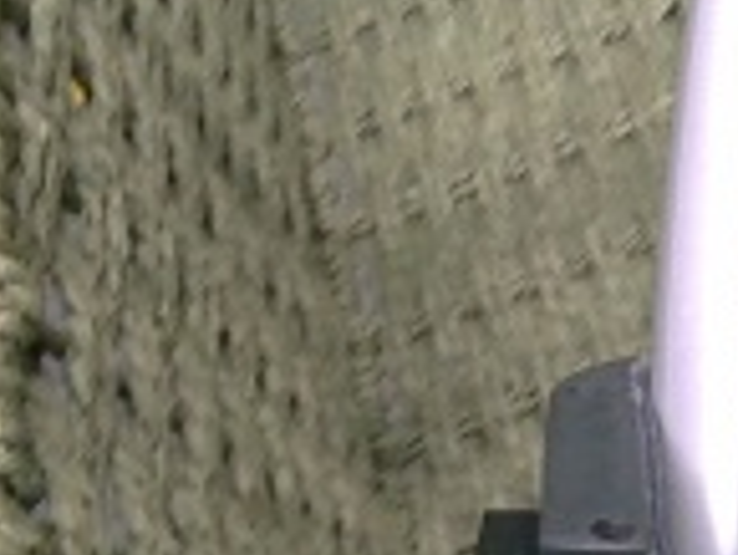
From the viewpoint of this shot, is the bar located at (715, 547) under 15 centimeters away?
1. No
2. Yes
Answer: 2
